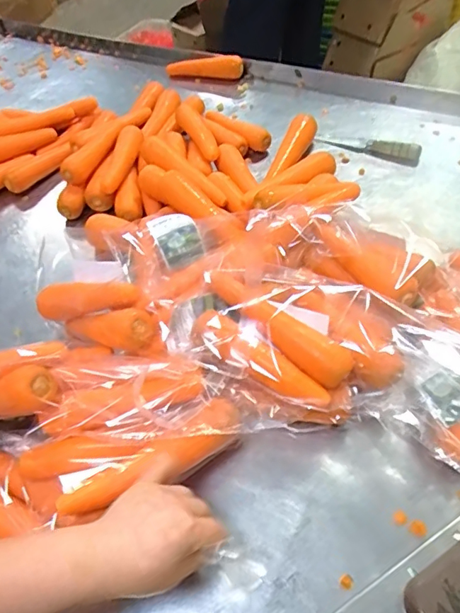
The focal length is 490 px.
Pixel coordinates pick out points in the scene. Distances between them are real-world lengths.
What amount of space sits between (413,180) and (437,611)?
0.786 metres

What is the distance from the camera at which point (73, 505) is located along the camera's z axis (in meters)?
0.457

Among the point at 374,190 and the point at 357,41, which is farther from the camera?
the point at 357,41

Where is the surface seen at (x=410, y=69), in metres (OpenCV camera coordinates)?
(0.786, -1.033, 2.120)

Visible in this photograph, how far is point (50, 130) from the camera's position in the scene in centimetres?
100.1

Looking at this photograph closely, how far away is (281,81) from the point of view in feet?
3.689

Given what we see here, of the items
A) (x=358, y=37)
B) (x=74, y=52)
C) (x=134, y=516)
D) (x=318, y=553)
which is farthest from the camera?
(x=358, y=37)

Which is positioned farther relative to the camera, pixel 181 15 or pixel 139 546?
pixel 181 15

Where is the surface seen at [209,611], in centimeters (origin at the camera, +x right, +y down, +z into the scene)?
(-2.0, 28.8, 45.9)

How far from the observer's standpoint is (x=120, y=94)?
122.4 cm

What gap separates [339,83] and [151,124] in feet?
1.416

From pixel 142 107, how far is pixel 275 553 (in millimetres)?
899

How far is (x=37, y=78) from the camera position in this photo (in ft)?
4.236

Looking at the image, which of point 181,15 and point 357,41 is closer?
point 357,41

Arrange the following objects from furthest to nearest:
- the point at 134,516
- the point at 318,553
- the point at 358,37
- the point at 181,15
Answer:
the point at 181,15 → the point at 358,37 → the point at 318,553 → the point at 134,516

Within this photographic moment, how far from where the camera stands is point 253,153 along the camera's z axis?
0.933 meters

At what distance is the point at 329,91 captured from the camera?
1.078m

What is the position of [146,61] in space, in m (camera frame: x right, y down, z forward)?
(-0.218, -0.637, 1.261)

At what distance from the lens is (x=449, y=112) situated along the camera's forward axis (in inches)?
39.01

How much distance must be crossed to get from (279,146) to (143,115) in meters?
0.310

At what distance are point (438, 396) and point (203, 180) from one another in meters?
0.497

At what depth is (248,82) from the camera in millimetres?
1147

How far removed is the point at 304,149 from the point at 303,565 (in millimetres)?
712
